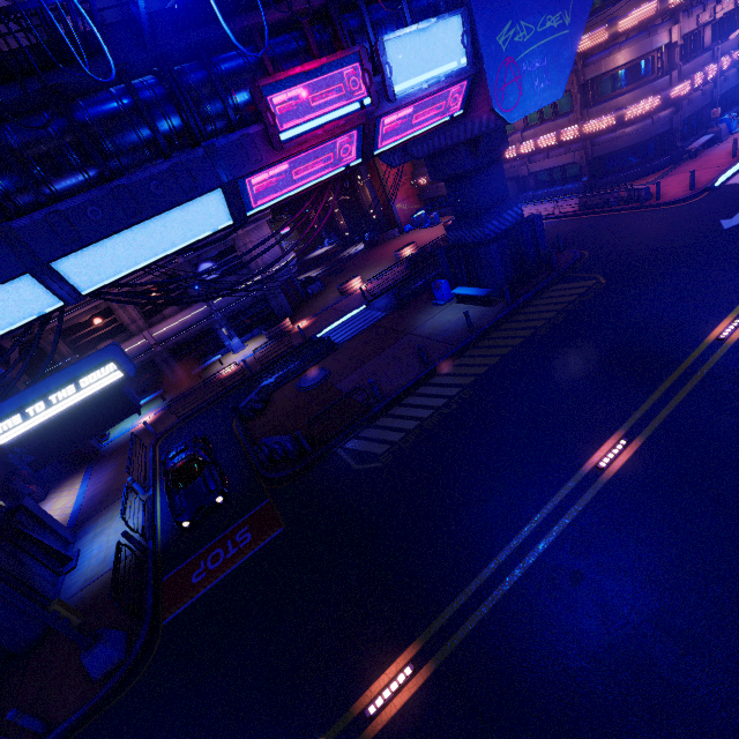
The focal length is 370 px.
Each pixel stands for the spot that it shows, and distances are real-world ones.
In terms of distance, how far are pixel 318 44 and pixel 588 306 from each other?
534 inches

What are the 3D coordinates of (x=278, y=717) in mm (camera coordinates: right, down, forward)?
(-1879, 7217, 7660)

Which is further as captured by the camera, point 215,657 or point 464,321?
point 464,321

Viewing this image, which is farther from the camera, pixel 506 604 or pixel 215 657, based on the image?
pixel 215 657

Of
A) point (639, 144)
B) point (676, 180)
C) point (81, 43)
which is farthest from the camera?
point (639, 144)

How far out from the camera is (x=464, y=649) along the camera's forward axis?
7.34 meters

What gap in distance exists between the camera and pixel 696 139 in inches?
1033

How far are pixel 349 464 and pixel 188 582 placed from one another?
6.24 m

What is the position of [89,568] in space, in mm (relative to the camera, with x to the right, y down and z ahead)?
(-10698, 7610, 14117)

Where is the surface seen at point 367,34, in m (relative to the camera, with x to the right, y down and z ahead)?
(-0.05, -10.01, 11.02)

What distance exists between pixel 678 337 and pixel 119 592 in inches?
798

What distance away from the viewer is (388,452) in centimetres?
1307

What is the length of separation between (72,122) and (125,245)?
2.69 meters

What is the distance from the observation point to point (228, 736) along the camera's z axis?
7.75 m

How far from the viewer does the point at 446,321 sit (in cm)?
1939

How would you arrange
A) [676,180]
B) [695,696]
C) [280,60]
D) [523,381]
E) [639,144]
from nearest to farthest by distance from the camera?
1. [695,696]
2. [280,60]
3. [523,381]
4. [676,180]
5. [639,144]

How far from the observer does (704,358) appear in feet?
35.7

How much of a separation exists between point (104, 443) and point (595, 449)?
2825cm

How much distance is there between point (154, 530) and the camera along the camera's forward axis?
48.2ft

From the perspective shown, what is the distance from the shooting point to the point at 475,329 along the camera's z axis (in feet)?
57.2

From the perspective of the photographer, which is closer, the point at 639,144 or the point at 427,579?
the point at 427,579

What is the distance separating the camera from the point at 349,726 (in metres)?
7.06

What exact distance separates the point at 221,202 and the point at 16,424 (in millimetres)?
7328
